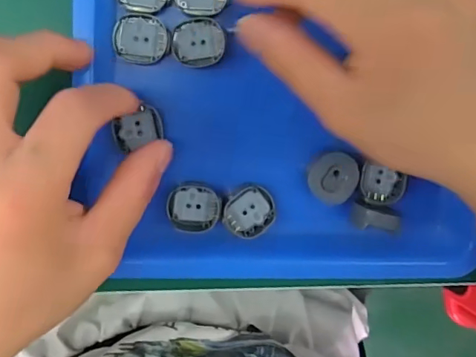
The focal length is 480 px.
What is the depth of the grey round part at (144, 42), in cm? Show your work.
Edges: (112, 40), (169, 40)
Real span: about 3.0 cm
Span in the image = 169 - 112 = 57 px
Distance = focal length * real span / span in the image = 480 * 3.0 / 57 = 25.3 cm
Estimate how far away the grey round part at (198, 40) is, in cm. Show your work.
Edges: (171, 43), (226, 42)
Real span: about 2.9 cm
Span in the image = sqrt((226 - 171)^2 + (43 - 42)^2) = 55 px
Distance = focal length * real span / span in the image = 480 * 2.9 / 55 = 25.3 cm
